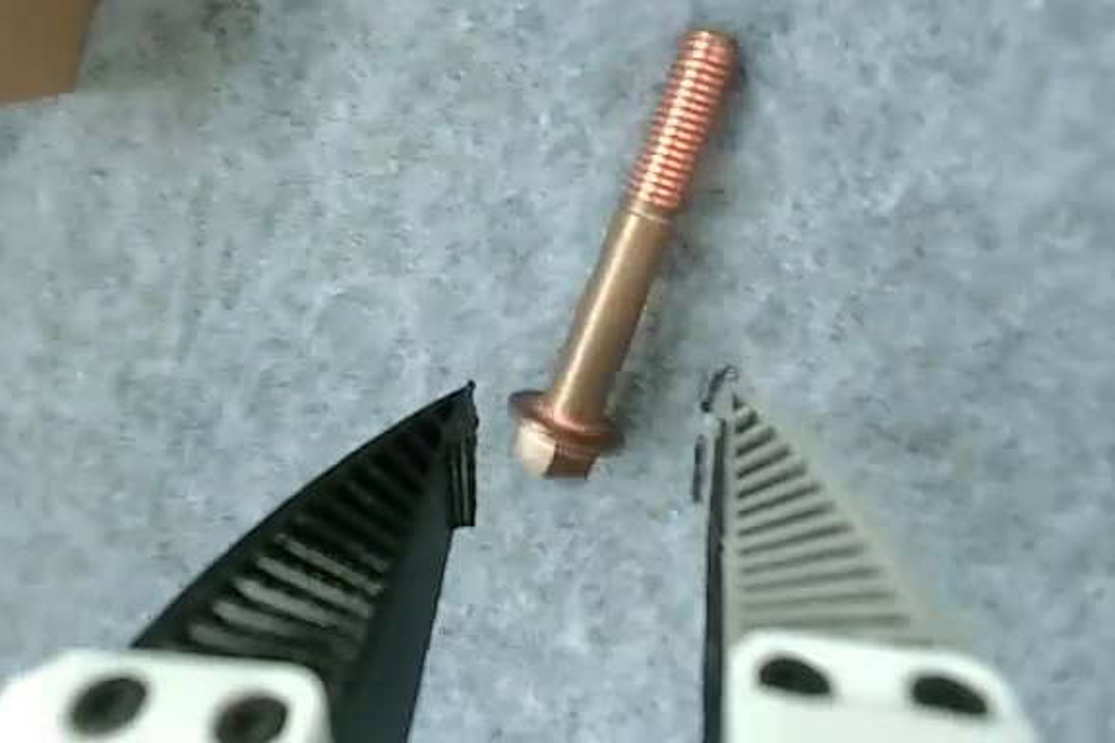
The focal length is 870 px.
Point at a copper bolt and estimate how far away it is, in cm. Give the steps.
Location: (624, 258)
Edge pixels: (548, 476), (676, 60)
Apparent size = sqrt((676 - 548)^2 + (476 - 60)^2) = 435 px
Physical size: about 7.3 cm
Distance from the camera = focal length * physical size / apparent size = 870 * 7.3 / 435 = 14.6 cm
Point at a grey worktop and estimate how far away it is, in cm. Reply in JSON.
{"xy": [988, 103], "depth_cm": 12.9}
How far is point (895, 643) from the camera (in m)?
0.077
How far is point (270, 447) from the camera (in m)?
0.180
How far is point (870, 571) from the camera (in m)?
0.085
